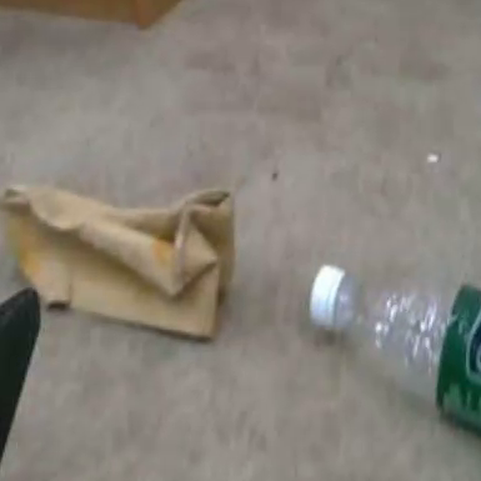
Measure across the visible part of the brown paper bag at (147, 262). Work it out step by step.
Real span ~ 16.5 cm
Edges: (17, 259), (233, 264)
Span in the image = sqrt((233 - 17)**2 + (264 - 259)**2) = 216 px
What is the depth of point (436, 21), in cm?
85.0
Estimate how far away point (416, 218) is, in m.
0.528
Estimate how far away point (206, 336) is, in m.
0.432
